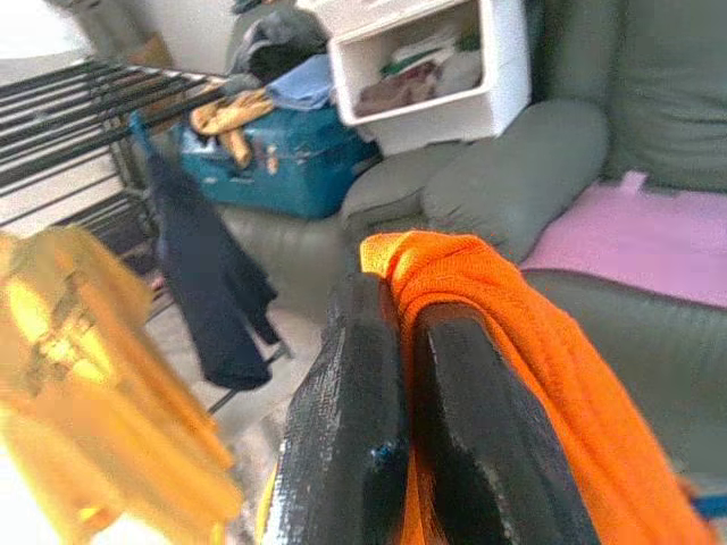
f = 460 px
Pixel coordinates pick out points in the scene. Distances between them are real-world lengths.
how far between the point at column 61, row 377 and the point at column 673, row 134
Tell me briefly. Close to 123 cm.
how far between the point at column 1, row 257 and the point at column 111, row 291
Tell me briefly. Close to 18 cm.
how far between the point at column 197, row 86 and the point at column 366, row 72
Tell me briefly. Close to 41 cm.
From where this photo was taken, how far away is the point at column 111, row 291? Tell me briefly. Approximately 76 cm.
Tell me: the point at column 673, row 134 or the point at column 439, row 304, which is nearer the camera? Answer in a sentence. The point at column 439, row 304 is closer to the camera.
camera to the point at column 197, row 86 distance pls
Answer in a sentence. That's 89 cm.
I want the one farther from the camera, the point at column 1, row 257 or the point at column 366, row 72. Answer in a sentence. That's the point at column 366, row 72.
So how far away from us is the point at column 61, row 377 in this picture? Tell me briefly. 62 cm from the camera.
